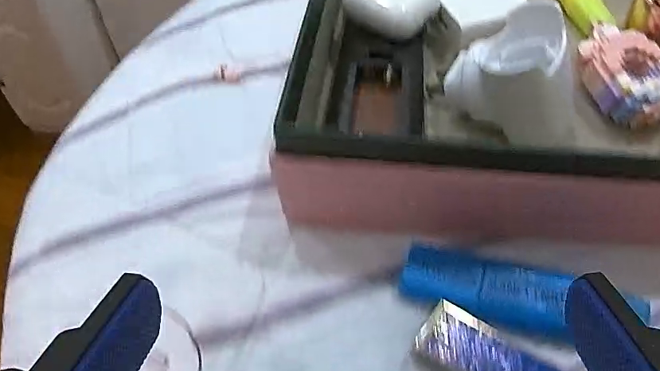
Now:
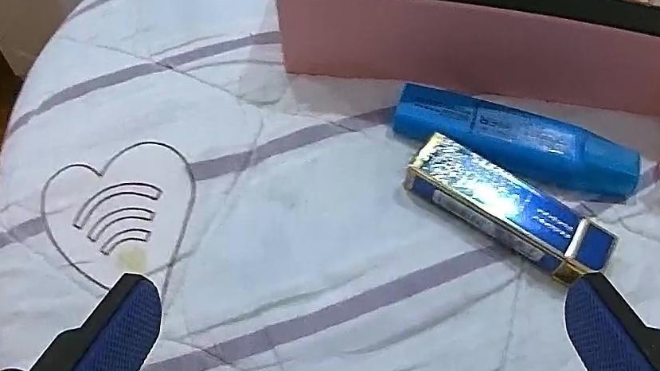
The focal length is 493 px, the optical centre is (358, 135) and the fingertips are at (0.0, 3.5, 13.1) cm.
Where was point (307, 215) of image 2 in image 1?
out of view
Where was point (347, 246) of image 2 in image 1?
out of view
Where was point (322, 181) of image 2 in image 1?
[327, 351]
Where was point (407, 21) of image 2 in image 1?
[411, 185]
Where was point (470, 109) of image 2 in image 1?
[477, 271]
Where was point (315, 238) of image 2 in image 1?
out of view
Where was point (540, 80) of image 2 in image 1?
[552, 223]
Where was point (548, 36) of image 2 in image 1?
[559, 190]
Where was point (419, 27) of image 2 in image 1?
[424, 189]
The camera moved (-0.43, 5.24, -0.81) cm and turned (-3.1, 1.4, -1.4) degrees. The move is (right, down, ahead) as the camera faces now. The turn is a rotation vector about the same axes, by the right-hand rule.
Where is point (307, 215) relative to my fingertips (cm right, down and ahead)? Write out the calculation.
In image 1: out of view, so can't triangulate
Estimated depth ≈ 16.9 cm
Right of the camera = (x − centre x) × depth ÷ focal length = (307 − 358) × 16.9 ÷ 493 = -1.7 cm
Down from the camera = (y − centre y) × depth ÷ focal length = (215 − 135) × 16.9 ÷ 493 = 2.7 cm
From the fingertips = (right, down, depth) − fingertips = (-1.7, 2.7, 16.9) − (0.0, 3.5, 13.1) = (-1.7, -0.8, 3.8) cm
Would closing now pinch that exact spot? no
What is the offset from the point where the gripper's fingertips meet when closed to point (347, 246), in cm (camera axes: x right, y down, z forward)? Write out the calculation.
In image 1: out of view, so can't triangulate
Estimated depth ≈ 16.3 cm
Right of the camera = (x − centre x) × depth ÷ focal length = (347 − 358) × 16.3 ÷ 493 = -0.4 cm
Down from the camera = (y − centre y) × depth ÷ focal length = (246 − 135) × 16.3 ÷ 493 = 3.7 cm
From the fingertips = (right, down, depth) − fingertips = (-0.4, 3.7, 16.3) − (0.0, 3.5, 13.1) = (-0.4, 0.2, 3.2) cm
Would closing now pinch that exact spot? no
